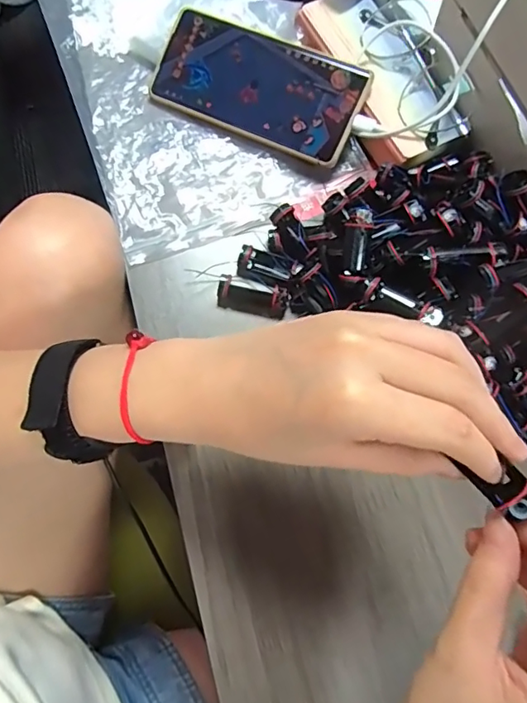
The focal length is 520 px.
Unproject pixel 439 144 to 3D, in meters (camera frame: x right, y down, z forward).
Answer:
(0.128, -0.151, 0.376)

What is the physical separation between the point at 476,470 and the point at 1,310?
0.280 metres

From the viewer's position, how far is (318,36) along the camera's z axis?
397 millimetres

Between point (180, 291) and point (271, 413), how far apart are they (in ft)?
0.611

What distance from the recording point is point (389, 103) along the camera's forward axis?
1.250 ft

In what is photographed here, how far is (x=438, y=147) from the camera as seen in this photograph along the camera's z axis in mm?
376

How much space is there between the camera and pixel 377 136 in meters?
0.369

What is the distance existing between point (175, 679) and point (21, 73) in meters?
1.396

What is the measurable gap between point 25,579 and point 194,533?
172 mm

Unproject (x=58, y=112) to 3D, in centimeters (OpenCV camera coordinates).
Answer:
(-52.6, -61.2, 125.0)

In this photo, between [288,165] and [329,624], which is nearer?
[329,624]

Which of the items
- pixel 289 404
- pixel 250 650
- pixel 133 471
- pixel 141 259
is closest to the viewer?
pixel 289 404

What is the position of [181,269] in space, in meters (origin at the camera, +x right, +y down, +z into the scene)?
(-0.060, -0.060, 0.370)

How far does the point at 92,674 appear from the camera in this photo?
41.4 cm

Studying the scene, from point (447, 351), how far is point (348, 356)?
0.042 meters

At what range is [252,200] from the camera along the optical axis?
0.386 m

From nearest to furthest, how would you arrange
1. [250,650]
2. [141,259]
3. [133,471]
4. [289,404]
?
1. [289,404]
2. [250,650]
3. [141,259]
4. [133,471]

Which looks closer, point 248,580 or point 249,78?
point 248,580

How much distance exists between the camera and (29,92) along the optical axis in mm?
1229

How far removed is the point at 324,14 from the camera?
0.398 meters

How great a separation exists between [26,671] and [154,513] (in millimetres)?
206

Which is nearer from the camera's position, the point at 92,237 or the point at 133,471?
the point at 92,237

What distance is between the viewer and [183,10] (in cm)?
39.0
